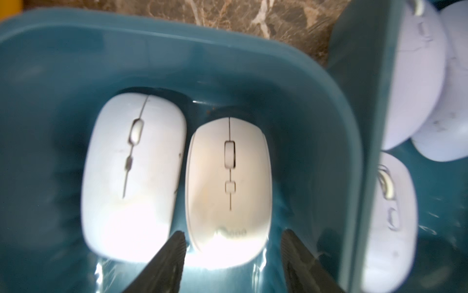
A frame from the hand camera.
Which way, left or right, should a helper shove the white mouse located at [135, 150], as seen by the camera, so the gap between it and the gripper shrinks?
Right.
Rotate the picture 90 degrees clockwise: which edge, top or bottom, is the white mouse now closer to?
Top.
